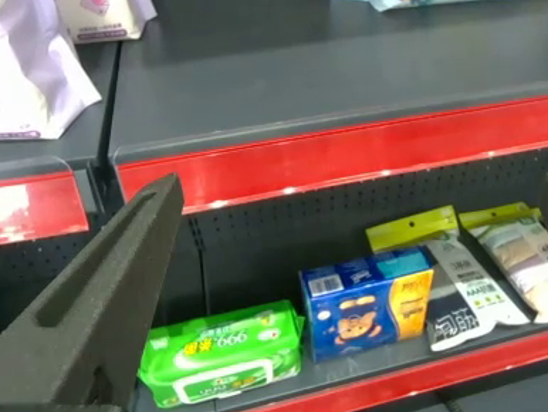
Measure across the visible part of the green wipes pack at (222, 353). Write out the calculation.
Real size ≈ 10.6 cm
Endpoints: (214, 315), (231, 396)
Size in pixels = √((231 − 214)² + (396 − 315)²) = 83 px
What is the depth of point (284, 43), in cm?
41.6
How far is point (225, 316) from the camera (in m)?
0.579
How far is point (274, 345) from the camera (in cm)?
55.2
